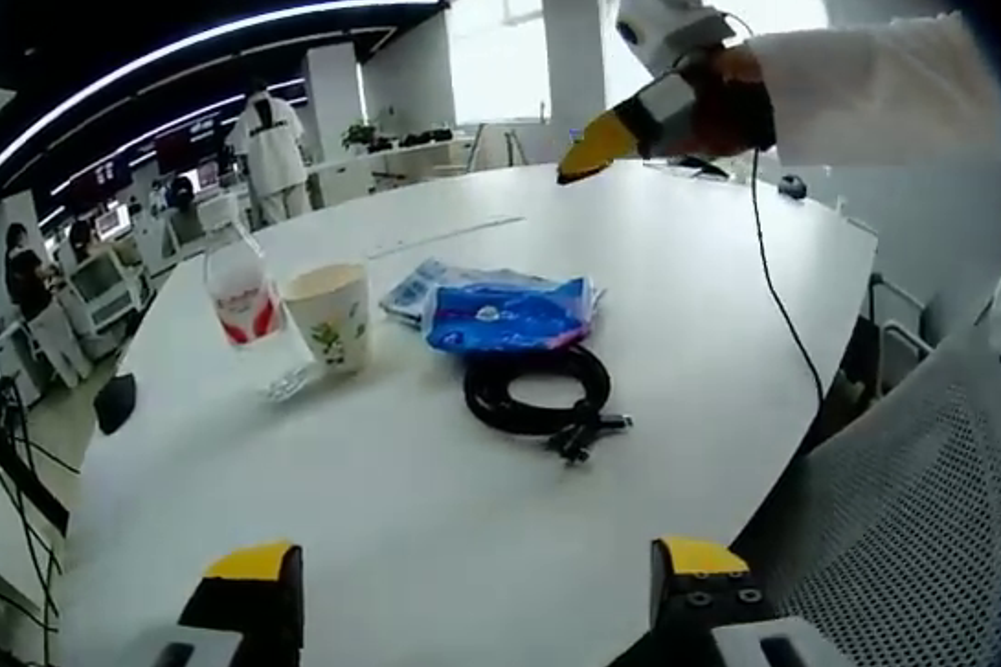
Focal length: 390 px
### Scanning this image right to left, as in Arabic, would you reach the paper cup before or after the centre?
After.

### Would taping a card over the left half of the image leave the paper cup mostly uncovered?
No.

